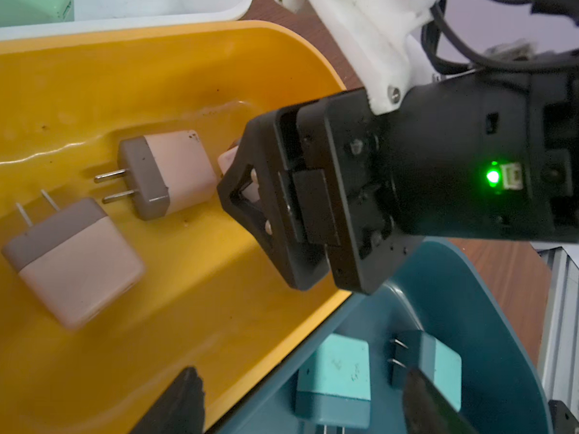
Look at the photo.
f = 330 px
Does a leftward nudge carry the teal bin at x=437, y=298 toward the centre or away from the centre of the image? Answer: Toward the centre.
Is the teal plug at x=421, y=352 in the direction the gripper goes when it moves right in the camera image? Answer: Yes.
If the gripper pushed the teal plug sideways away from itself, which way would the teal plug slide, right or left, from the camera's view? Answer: Right.
